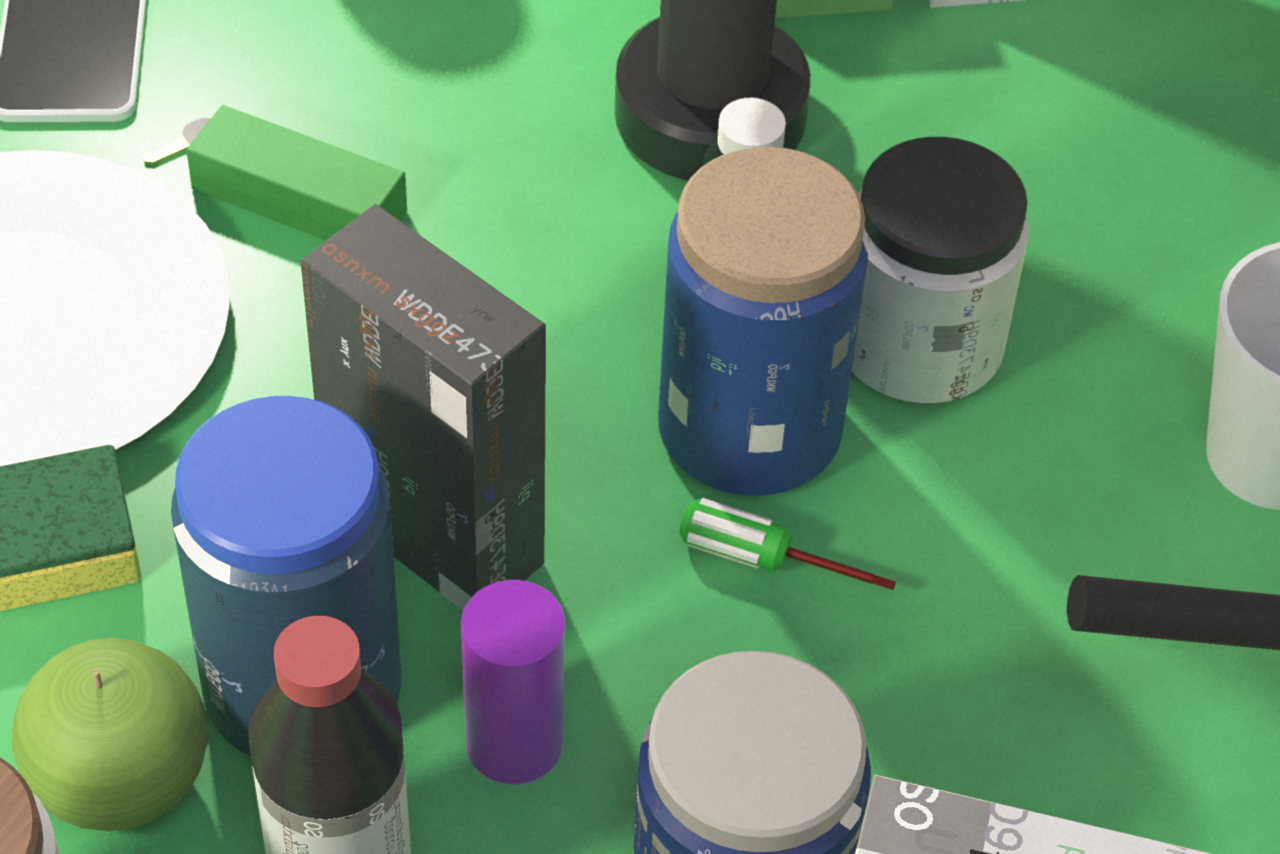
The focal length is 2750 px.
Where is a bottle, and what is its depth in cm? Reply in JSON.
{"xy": [328, 749], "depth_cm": 98.3}
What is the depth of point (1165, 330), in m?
1.30
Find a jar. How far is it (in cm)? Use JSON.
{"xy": [752, 762], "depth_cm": 103.4}
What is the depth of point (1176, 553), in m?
1.22
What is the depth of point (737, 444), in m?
1.19
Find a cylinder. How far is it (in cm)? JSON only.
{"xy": [513, 681], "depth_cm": 107.2}
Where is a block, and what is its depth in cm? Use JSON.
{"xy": [289, 174], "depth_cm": 130.2}
